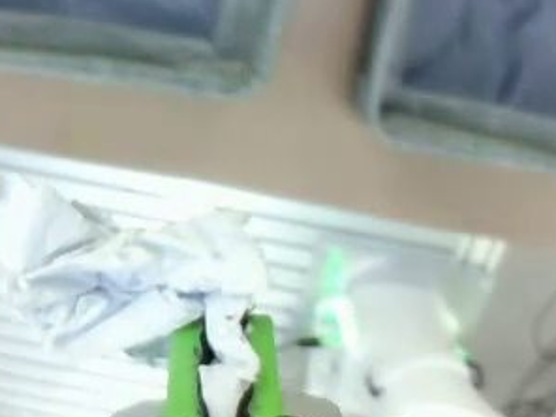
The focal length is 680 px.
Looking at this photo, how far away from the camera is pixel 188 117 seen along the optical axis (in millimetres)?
578

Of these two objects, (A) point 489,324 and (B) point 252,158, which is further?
(A) point 489,324

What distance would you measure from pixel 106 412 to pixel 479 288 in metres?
0.514

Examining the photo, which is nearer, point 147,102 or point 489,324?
point 147,102

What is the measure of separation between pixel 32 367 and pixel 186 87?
1.717 ft

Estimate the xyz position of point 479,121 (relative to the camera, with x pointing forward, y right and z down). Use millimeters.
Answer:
(596, 182, -76)

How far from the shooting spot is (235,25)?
537 millimetres

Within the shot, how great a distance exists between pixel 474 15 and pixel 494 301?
4.525ft

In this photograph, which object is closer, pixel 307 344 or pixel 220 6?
pixel 220 6

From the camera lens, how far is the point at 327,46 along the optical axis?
565 mm

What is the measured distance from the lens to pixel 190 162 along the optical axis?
1.954 feet

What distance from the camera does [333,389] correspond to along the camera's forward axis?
2.715 ft

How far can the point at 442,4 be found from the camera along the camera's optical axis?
21.82 inches

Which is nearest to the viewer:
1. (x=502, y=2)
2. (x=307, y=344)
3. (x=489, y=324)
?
(x=502, y=2)

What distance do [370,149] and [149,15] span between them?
22.4 cm

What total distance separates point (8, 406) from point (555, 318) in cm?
152.4

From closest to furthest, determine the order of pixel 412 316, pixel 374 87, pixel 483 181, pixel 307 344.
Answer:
1. pixel 374 87
2. pixel 483 181
3. pixel 412 316
4. pixel 307 344

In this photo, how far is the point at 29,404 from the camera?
2.854ft

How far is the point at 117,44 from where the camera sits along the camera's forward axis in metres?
0.536

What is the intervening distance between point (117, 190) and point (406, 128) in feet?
1.173

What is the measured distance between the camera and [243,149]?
0.595 m

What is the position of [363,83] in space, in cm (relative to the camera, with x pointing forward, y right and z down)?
(53.3, 6.8, -9.7)

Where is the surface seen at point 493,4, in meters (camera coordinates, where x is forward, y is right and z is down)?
(0.559, 0.189, -0.172)
